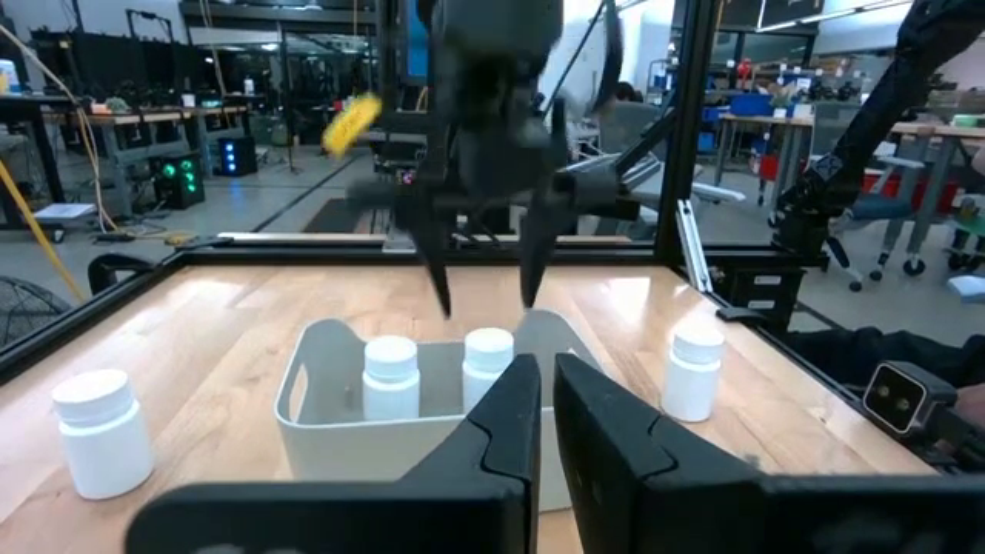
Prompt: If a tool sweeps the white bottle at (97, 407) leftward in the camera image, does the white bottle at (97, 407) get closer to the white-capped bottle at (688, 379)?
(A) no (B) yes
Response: (A) no

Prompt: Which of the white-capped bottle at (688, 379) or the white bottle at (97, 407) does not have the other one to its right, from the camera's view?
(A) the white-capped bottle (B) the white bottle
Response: (A) the white-capped bottle

